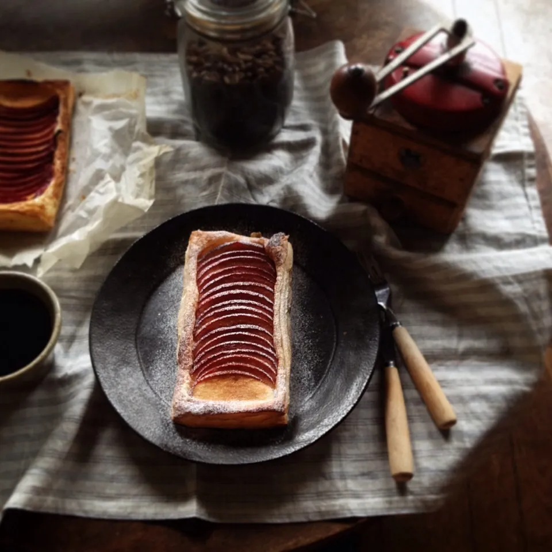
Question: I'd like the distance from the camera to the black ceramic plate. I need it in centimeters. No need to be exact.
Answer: Approx. 79 cm.

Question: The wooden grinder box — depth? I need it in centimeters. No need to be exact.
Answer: Approx. 82 cm.

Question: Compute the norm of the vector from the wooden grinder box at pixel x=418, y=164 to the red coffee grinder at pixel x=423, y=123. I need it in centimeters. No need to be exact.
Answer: Approx. 4 cm.

